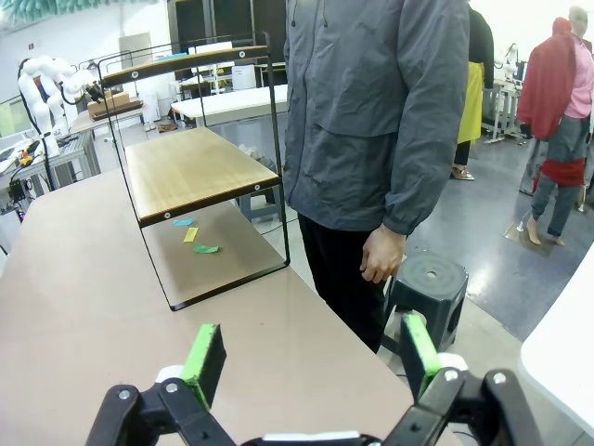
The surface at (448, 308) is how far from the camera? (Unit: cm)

104.6 centimeters

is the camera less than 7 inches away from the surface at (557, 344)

no

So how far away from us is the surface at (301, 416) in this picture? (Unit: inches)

13.0 inches

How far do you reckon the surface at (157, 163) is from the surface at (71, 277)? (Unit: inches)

11.3 inches

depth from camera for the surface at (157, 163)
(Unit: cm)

56.2 centimeters

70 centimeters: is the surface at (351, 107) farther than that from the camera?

no

